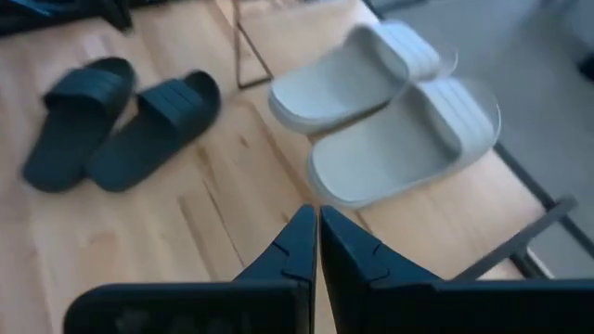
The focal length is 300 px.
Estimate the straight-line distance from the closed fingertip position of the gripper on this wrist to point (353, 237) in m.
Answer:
0.030

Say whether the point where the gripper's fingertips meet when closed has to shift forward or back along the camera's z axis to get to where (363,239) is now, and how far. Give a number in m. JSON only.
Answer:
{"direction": "back", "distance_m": 0.031}

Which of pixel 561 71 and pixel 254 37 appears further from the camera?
pixel 561 71

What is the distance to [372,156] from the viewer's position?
1.002 ft

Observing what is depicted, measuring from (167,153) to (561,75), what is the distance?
2.702 metres

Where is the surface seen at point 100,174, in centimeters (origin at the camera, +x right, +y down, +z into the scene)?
(-26.6, 1.0, 41.1)

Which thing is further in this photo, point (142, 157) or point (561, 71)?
point (561, 71)

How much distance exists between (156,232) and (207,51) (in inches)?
13.92

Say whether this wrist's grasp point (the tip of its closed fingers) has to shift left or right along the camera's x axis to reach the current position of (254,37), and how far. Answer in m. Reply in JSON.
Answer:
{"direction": "left", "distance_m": 0.065}

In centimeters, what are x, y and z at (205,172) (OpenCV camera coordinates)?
(-13.7, 0.7, 46.3)

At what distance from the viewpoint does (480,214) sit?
0.313 metres

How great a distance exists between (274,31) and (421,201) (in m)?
0.290

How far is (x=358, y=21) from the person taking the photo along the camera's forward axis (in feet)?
1.445

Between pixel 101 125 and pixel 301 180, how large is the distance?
0.309m

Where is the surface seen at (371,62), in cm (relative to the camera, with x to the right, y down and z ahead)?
(9.0, -12.4, 35.9)

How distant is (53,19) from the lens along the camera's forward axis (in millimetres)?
558

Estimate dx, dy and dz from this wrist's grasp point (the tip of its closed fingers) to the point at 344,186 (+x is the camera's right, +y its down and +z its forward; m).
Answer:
(0.035, -0.001, 0.172)

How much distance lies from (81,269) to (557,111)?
255.6 cm

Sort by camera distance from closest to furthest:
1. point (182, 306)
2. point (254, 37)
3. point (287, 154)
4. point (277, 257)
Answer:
point (182, 306) → point (277, 257) → point (254, 37) → point (287, 154)

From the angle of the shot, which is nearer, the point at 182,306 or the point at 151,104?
the point at 182,306

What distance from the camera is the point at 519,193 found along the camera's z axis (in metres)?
0.333

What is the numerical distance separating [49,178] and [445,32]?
2422mm

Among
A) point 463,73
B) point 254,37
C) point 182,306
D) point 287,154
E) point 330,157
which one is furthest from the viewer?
point 463,73

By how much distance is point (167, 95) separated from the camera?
0.447 m

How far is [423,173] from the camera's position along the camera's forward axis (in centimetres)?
30.5

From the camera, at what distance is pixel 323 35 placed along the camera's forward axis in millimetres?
418

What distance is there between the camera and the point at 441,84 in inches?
12.58
